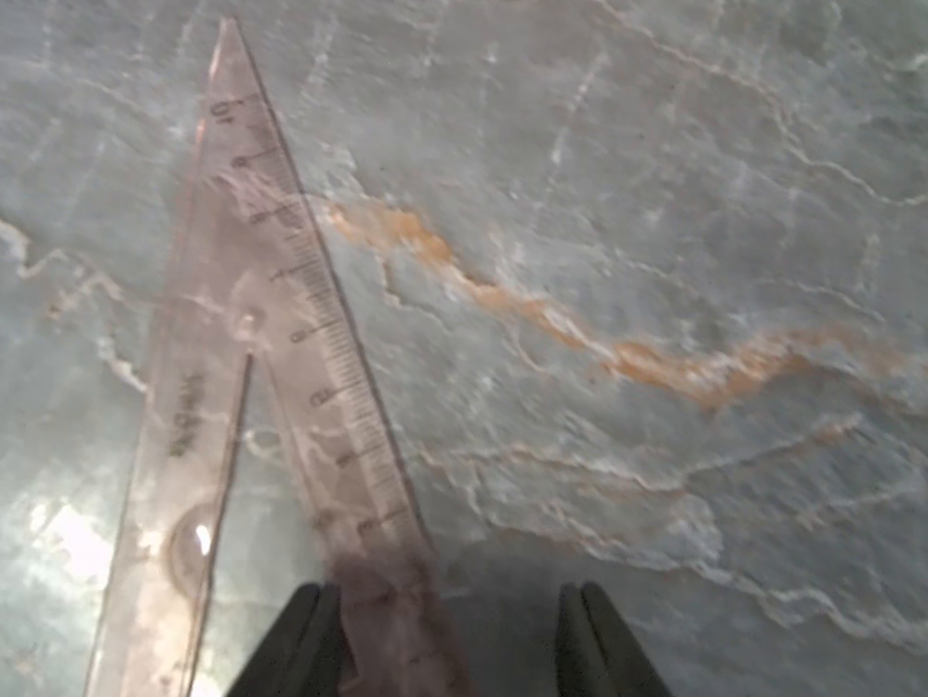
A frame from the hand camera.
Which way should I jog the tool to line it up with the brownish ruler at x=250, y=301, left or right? left
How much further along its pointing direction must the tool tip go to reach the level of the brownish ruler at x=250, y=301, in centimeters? 2.9
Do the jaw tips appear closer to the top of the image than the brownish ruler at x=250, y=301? no
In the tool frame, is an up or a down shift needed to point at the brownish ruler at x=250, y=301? up
